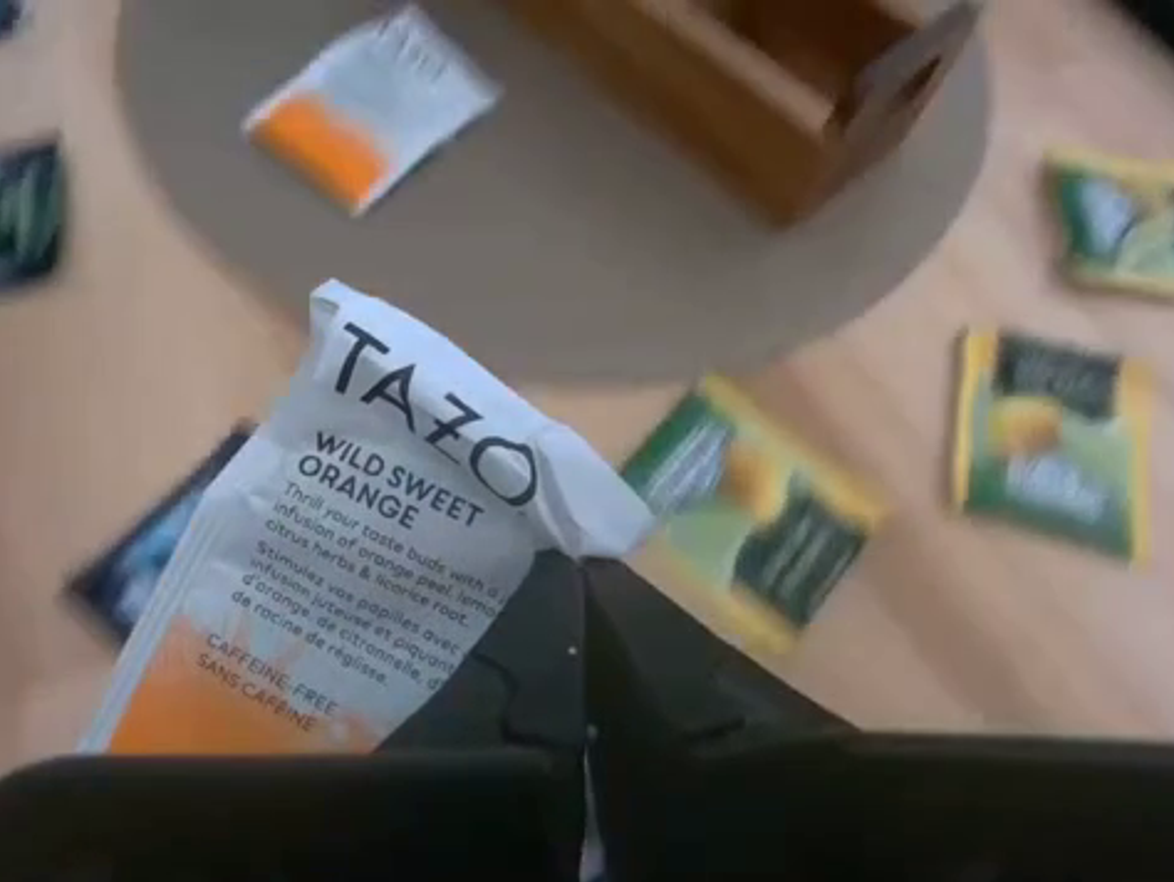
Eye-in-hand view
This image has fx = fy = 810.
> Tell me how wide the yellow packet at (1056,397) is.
roughly 7 cm
